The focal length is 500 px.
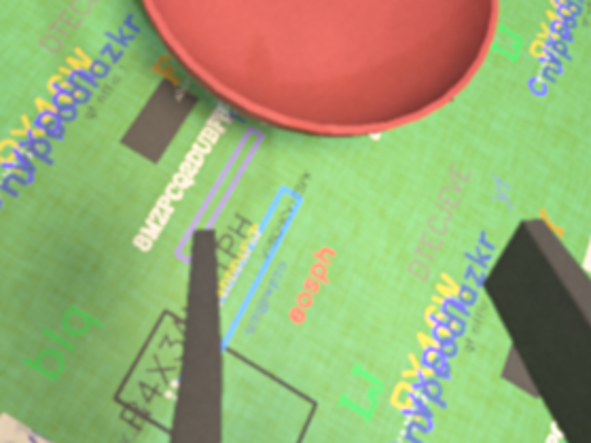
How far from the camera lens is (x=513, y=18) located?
0.289 meters

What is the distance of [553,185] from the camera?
27.8 cm

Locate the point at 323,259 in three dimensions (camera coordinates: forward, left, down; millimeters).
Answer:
(231, -11, 16)

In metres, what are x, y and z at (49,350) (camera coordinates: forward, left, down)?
(0.188, 0.096, 0.051)

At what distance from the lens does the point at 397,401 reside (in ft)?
0.764

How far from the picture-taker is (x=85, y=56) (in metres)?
0.207

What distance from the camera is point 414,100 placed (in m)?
0.224

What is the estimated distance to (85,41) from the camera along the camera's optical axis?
208 mm

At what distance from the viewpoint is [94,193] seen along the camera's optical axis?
201mm

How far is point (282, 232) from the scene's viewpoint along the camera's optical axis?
0.227 metres

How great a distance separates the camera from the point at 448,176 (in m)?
0.259
